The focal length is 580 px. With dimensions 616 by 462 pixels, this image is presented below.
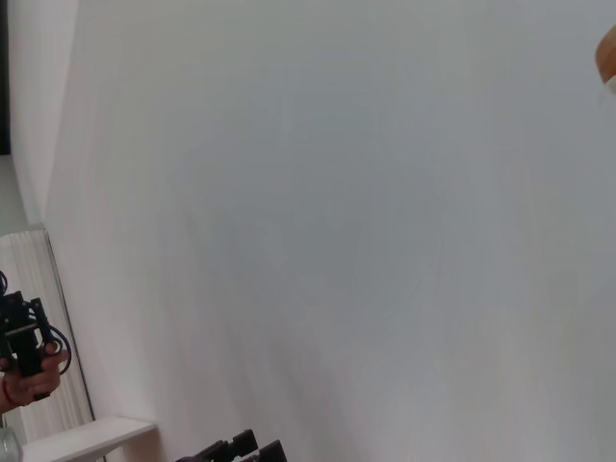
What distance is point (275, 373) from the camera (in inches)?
35.71

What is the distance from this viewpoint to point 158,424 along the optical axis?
1.573 meters

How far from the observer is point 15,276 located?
3.275 meters

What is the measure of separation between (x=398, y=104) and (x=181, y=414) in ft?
3.475

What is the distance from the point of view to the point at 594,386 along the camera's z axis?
1.474 ft

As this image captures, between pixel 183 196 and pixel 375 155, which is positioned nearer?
pixel 375 155

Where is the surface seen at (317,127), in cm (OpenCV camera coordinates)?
(0.3, -12.5, 69.3)

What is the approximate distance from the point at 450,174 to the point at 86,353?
210.6 centimetres

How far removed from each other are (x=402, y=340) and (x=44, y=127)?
6.043 feet

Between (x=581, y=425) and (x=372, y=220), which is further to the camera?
(x=372, y=220)

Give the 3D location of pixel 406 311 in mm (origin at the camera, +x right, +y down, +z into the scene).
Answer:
(97, 84, 617)

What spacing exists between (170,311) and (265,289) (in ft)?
1.627

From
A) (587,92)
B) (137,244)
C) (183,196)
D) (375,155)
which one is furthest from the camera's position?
(137,244)

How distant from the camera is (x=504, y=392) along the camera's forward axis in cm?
52.4

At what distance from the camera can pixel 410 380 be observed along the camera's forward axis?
63.1 cm

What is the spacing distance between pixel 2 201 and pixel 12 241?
1.400 ft

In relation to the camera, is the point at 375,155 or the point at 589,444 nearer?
the point at 589,444

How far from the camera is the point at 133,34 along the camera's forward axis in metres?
1.156

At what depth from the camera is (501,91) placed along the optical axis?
472mm

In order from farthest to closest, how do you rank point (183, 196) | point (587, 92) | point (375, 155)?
point (183, 196) → point (375, 155) → point (587, 92)

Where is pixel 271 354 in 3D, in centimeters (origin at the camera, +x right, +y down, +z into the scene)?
(-6.7, 19.0, 90.8)

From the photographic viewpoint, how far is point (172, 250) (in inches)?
47.93

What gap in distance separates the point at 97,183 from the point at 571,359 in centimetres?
144.0
